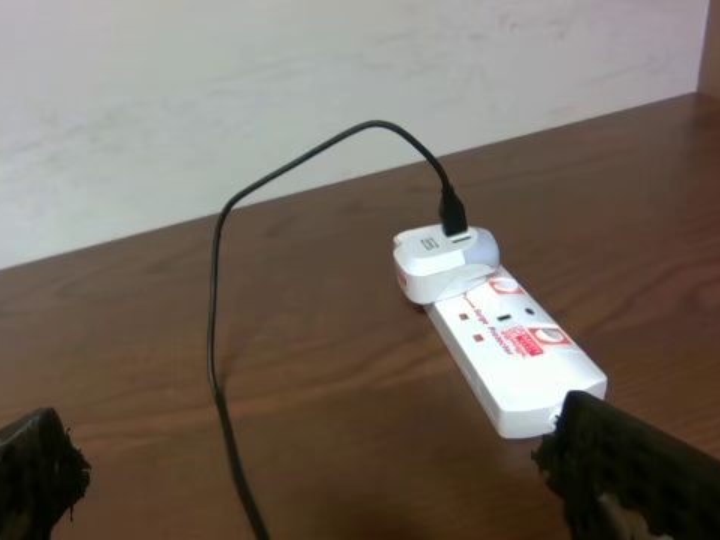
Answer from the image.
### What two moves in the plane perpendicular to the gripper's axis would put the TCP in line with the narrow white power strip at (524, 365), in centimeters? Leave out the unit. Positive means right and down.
[12.8, 9.5]

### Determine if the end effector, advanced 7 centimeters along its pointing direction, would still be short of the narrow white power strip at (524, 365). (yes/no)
Yes.

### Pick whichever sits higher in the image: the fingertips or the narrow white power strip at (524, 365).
The narrow white power strip at (524, 365).

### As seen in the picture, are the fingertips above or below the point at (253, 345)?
Below.

